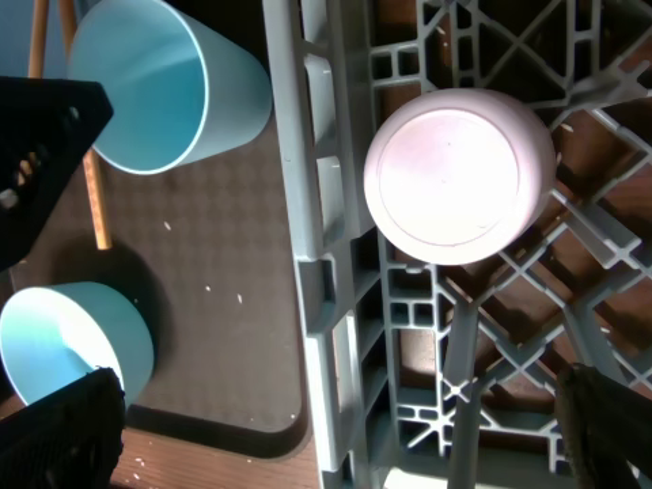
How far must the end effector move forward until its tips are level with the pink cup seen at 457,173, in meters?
The axial distance from the jaws to the pink cup seen at 457,173 is 0.059 m.
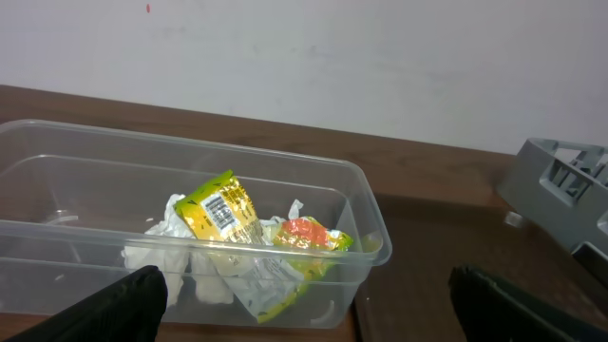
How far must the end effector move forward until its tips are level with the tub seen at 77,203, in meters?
The axial distance from the jaws to the tub seen at 77,203 is 0.195 m.
